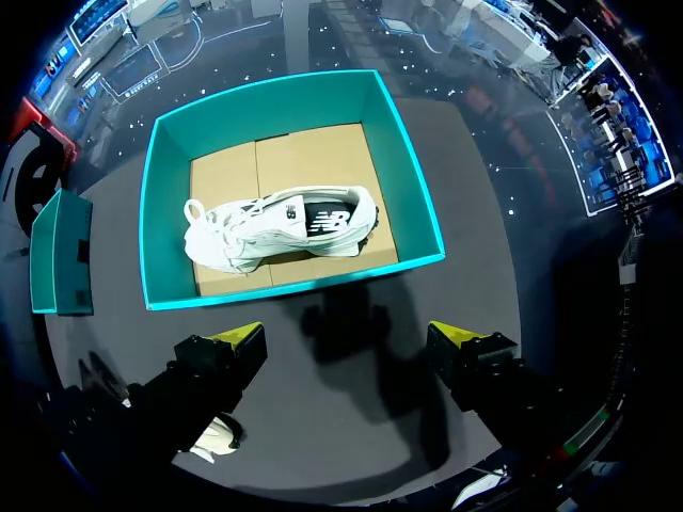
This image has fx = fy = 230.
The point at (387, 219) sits 381mm from the camera.
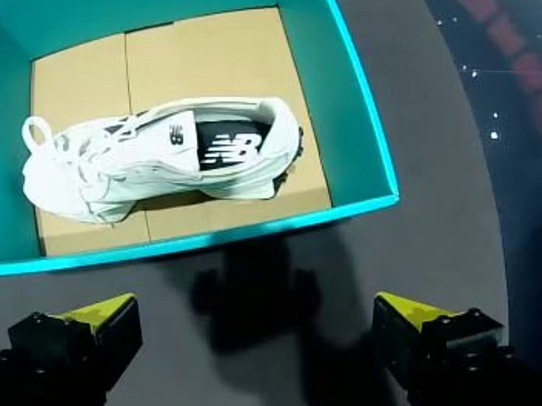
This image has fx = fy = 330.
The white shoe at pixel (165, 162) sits 235mm from the camera.
